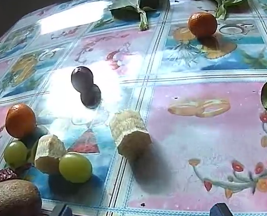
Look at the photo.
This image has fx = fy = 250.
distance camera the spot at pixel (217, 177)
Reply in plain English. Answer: The camera sees the spot at pixel (217, 177) at a depth of 155mm.
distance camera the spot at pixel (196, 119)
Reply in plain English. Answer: The camera sees the spot at pixel (196, 119) at a depth of 199mm.
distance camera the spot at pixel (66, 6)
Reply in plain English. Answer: The camera sees the spot at pixel (66, 6) at a depth of 549mm.
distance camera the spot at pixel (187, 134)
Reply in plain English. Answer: The camera sees the spot at pixel (187, 134) at a depth of 190mm.
